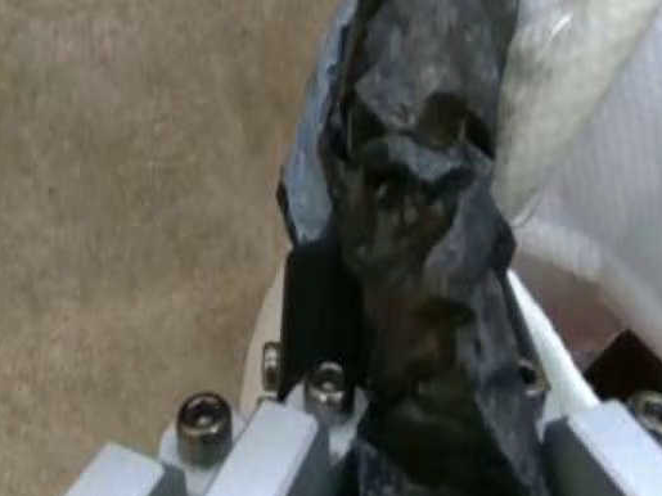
**Question:** what is distance of point 23,12 to the camera
Give it in inches. Round it.
**Answer:** 17 in

**Question:** What is the distance between the camera and point 264,43 in inches? Round it.
**Answer:** 18 in

**Question:** At what distance from the camera does point 7,94 appear in inches? Round it.
**Answer:** 16 in

**Question:** Is point 184,216 less than 10 in away from where the picture was taken?
**Answer:** No

**Question:** does point 174,30 exceed 10 in in distance from the camera
**Answer:** Yes

